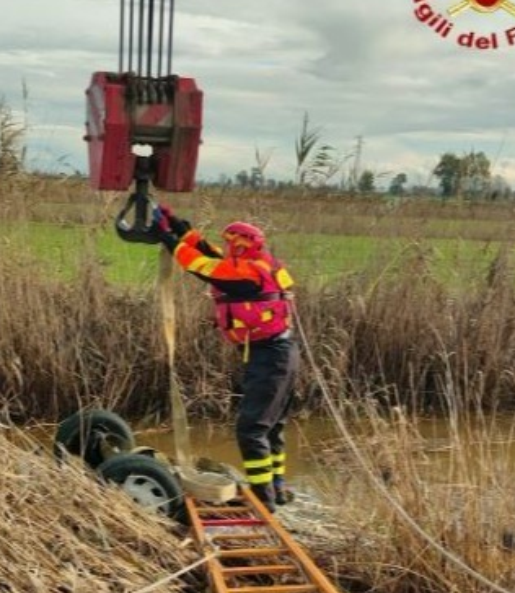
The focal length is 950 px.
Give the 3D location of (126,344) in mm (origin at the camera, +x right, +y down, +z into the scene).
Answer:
(-1127, 412, 8139)

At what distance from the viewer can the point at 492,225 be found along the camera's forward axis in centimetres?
1007

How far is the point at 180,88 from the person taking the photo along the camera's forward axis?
172 inches

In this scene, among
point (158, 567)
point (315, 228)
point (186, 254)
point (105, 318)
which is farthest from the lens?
point (315, 228)

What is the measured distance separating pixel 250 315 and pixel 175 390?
0.91 meters

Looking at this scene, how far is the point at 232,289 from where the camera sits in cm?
595

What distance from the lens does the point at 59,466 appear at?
15.2 feet

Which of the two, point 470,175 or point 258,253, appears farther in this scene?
point 470,175

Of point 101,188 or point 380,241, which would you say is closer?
point 101,188

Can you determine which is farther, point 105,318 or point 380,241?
point 380,241

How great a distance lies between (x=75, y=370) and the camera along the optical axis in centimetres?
795

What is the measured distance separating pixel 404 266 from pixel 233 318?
3680 mm

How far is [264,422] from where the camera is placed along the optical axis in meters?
6.03

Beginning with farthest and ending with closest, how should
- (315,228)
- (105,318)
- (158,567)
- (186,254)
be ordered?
(315,228), (105,318), (186,254), (158,567)

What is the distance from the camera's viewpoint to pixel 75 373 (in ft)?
25.8

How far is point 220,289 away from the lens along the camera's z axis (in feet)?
19.5

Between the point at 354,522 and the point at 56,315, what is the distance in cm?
389

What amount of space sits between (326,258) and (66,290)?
109 inches

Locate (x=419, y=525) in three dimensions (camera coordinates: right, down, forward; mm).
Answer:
(794, 1122, 4698)

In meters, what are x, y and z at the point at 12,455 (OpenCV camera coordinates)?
(-1.10, 0.71, 4.25)

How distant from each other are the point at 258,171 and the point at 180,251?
421 cm

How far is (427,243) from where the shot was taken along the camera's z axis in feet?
31.4

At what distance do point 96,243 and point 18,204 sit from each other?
79 centimetres
